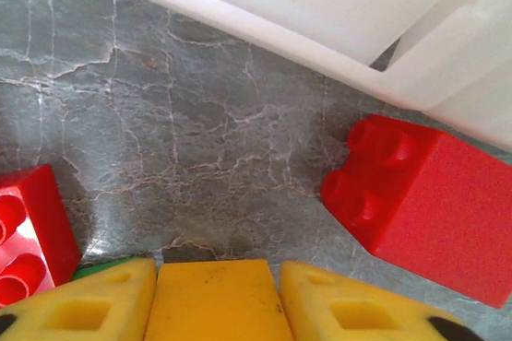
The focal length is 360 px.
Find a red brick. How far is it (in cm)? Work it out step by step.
Pixel: (434, 211)
Edge pixels: (404, 267), (459, 140)
Size in the image = sqrt((459 - 404)**2 + (267 - 140)**2) = 138 px
Actual size ~ 3.1 cm
Depth = focal length * actual size / size in the image = 360 * 3.1 / 138 = 8.1 cm
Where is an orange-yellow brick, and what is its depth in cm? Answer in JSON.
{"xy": [215, 294], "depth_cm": 8.8}
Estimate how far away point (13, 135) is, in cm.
10.0
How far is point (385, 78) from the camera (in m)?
0.072
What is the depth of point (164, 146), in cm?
10.4
